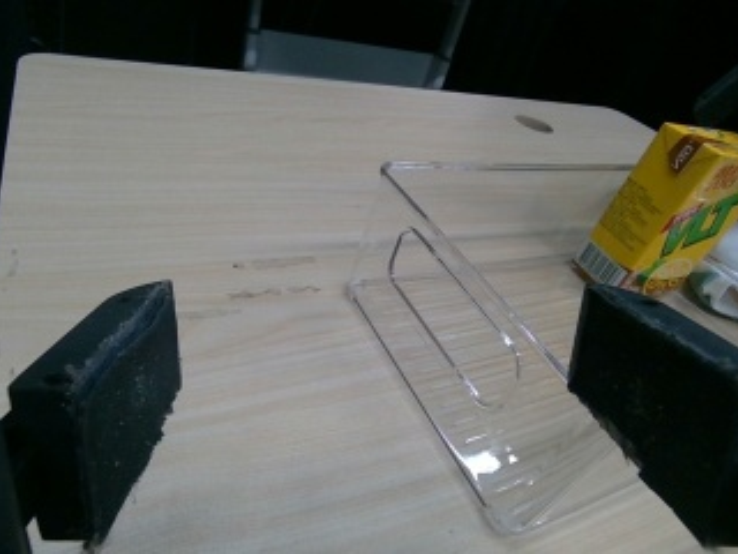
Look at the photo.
<question>How long would a straight line from the surface at <330, 121> to the surface at <589, 513> be?</question>
<answer>38.5 cm</answer>
<question>Which one is deeper in the image, the surface at <589, 513> or the surface at <584, 185>?</question>
<answer>The surface at <584, 185></answer>
<question>Checking: how far is the surface at <208, 79> from my camera right now?</question>
<answer>48.4 cm</answer>
<question>depth of the surface at <716, 227></question>
<answer>34.0 cm</answer>
<question>Need depth of the surface at <326, 442> from the camera.</question>
<answer>21.5 cm</answer>
